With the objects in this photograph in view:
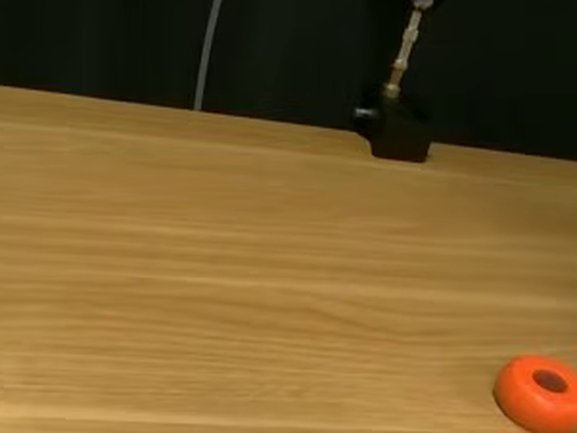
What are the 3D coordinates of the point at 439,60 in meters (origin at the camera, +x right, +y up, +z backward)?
(0.142, 0.148, -0.765)

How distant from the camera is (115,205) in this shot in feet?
1.484

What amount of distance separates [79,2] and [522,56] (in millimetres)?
424

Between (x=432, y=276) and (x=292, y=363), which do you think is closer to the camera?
(x=292, y=363)

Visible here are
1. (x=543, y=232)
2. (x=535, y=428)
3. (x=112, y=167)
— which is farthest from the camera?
(x=543, y=232)

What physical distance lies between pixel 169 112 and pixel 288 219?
0.555 feet

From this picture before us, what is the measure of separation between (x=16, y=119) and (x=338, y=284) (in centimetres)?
26.2

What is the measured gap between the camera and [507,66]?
2.558ft

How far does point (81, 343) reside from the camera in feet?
1.099

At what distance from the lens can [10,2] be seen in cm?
63.6

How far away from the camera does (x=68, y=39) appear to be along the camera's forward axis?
25.90 inches

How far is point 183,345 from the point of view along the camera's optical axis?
353 millimetres

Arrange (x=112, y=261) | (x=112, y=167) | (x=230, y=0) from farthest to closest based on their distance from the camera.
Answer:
(x=230, y=0)
(x=112, y=167)
(x=112, y=261)

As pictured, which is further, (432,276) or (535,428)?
(432,276)

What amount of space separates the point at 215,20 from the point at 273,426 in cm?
44.6

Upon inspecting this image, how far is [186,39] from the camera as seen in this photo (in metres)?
0.678

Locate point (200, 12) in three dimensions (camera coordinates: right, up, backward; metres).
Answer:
(-0.078, 0.176, -0.669)

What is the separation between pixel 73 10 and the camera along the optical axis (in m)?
0.648

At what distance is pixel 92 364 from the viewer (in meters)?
0.324

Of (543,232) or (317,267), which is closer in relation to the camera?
(317,267)

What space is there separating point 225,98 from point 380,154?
0.557 ft

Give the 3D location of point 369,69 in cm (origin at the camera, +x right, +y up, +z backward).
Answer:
(7.1, 13.3, -72.3)

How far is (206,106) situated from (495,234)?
0.298m
